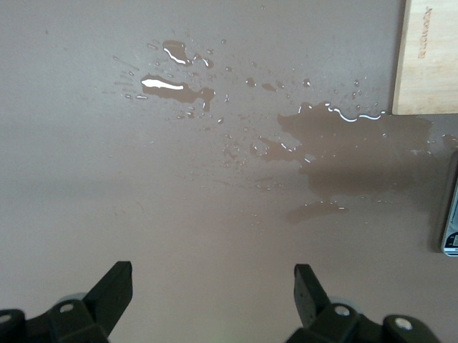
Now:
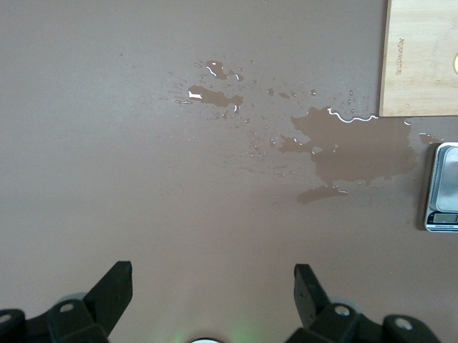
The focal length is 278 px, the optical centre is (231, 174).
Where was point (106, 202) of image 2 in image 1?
[47, 223]
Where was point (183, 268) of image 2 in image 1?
[148, 298]
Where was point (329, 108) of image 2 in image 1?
[327, 104]
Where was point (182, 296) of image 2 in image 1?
[149, 329]
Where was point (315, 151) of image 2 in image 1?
[308, 158]
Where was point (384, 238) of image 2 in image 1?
[391, 262]
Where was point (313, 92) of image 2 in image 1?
[306, 82]
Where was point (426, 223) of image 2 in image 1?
[444, 246]
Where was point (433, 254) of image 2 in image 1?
[449, 280]
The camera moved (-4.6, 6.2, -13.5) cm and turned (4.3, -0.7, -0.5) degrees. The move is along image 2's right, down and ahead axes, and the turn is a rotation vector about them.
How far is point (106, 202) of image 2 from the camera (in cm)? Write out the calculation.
In image 1: (47, 223)
Lens distortion: small
With the camera's turn undone = (47, 223) rotated by (-4.3, 0.7, 0.5) degrees = (48, 243)
Disparity in x = 48 - 106 = -58 px
Pixels from centre = 48 - 231 = -183 px
Depth = (focal length * move right - pixels from centre * move ahead) / disparity = (278 * (-4.6) - (-183) * (-13.5)) / (-58) = (-1278.8 - 2470.5) / (-58) = -3749.3 / (-58) = 64.6 cm
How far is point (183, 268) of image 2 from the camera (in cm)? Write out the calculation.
In image 1: (148, 298)
Lens distortion: small
With the camera's turn undone = (148, 298) rotated by (-4.3, 0.7, 0.5) degrees = (147, 323)
Disparity in y = 323 - 268 = 55 px
Pixels from centre = 323 - 174 = 149 px
Depth = (focal length * move down - pixels from centre * move ahead) / disparity = (278 * 6.2 - 149 * (-13.5)) / 55 = (1723.6 - (-2011.5)) / 55 = 3735.1 / 55 = 67.9 cm
